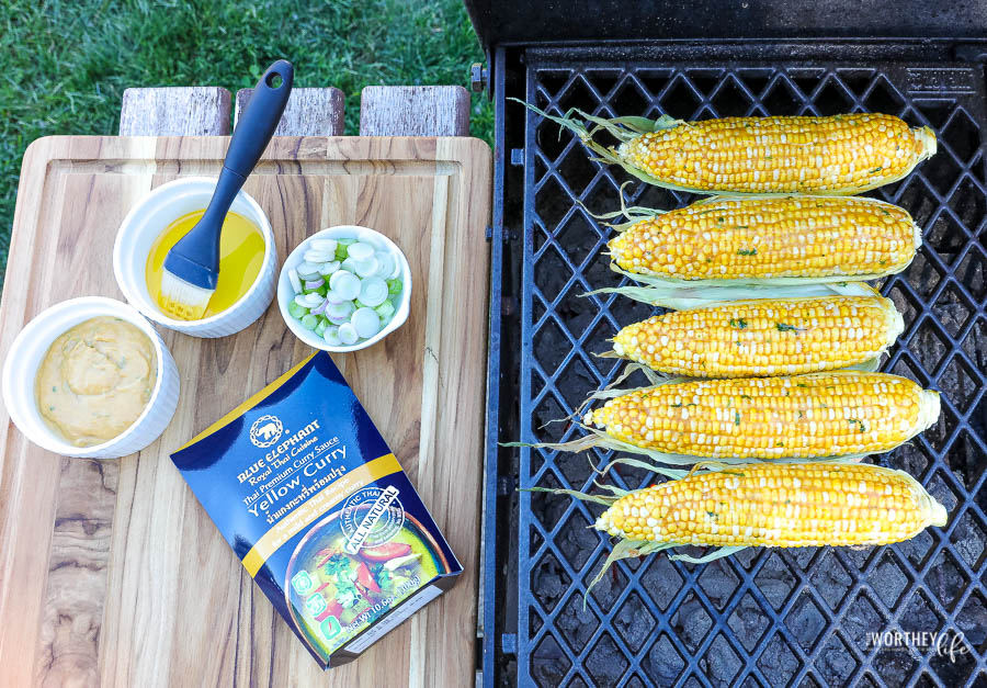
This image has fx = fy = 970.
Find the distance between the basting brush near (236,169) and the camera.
approx. 56.3 cm
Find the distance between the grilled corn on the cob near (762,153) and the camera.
approx. 56.1 cm
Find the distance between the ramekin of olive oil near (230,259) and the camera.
approx. 59.9 cm
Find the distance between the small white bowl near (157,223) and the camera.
approx. 59.6 cm
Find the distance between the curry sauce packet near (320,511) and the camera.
approx. 56.3 cm
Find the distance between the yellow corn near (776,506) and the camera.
approx. 52.3 cm
